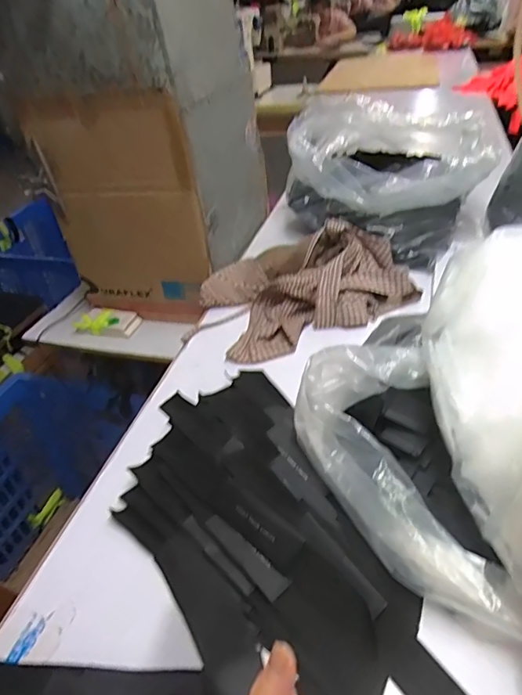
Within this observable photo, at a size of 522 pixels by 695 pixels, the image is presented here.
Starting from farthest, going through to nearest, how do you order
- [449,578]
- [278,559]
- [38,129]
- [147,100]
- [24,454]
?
[24,454], [38,129], [147,100], [278,559], [449,578]

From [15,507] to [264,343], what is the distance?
2.998 ft

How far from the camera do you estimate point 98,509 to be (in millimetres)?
538

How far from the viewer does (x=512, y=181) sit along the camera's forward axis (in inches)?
35.70

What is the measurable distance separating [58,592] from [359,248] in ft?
2.14

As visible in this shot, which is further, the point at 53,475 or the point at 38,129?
the point at 53,475

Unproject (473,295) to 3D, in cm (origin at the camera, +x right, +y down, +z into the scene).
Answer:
(20.5, -5.0, 45.6)

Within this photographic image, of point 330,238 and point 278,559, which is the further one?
point 330,238

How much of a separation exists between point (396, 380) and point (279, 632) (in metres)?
0.28

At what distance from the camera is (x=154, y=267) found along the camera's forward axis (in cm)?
88.4

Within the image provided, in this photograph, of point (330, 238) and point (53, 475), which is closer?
point (330, 238)

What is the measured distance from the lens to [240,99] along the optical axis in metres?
0.91

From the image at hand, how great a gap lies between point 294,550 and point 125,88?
66.9cm

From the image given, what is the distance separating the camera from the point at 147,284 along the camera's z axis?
91.8 centimetres

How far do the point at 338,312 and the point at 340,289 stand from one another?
0.04 m

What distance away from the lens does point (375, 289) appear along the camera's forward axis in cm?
80.7

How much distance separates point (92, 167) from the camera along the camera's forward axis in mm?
776

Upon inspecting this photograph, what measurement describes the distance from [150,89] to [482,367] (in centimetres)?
61.0

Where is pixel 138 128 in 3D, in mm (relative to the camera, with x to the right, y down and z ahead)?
(-190, -339, 731)

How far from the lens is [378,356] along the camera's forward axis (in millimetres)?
539

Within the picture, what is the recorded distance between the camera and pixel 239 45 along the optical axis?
885mm

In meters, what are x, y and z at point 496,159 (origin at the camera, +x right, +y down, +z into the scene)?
(0.451, -0.361, 0.904)

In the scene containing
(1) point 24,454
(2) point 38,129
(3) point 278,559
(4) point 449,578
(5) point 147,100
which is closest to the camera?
(4) point 449,578
